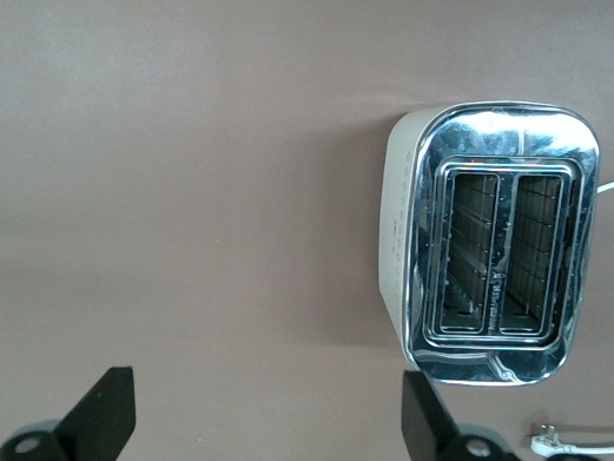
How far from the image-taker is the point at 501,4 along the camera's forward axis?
503mm

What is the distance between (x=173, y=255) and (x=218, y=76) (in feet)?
0.745

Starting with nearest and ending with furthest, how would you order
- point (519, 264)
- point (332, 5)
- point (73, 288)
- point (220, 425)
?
point (519, 264) → point (332, 5) → point (73, 288) → point (220, 425)

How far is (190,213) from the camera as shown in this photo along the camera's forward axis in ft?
1.847

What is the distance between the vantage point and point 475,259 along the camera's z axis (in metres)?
0.422

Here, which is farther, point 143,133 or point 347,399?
point 347,399

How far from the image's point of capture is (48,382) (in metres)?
0.619

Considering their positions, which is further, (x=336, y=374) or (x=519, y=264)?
(x=336, y=374)

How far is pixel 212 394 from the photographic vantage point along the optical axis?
2.037 ft

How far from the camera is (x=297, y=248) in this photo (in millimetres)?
571

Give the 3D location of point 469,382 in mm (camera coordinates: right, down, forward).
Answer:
(145, 135, 411)

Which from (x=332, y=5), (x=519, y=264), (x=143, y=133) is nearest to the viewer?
(x=519, y=264)

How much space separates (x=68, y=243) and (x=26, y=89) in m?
0.193

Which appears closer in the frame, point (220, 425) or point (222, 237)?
point (222, 237)

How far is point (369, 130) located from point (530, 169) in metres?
0.214

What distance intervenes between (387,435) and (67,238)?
49.7 centimetres

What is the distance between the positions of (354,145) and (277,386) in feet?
1.090

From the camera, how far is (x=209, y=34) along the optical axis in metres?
0.514

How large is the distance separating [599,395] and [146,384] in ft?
1.982

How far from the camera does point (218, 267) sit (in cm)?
57.9

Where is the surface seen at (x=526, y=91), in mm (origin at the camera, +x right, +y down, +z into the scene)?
(255, -162, 524)

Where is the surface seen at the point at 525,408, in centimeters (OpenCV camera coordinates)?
(29.2, 23.8, 61.7)

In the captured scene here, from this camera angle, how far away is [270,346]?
60.3 cm
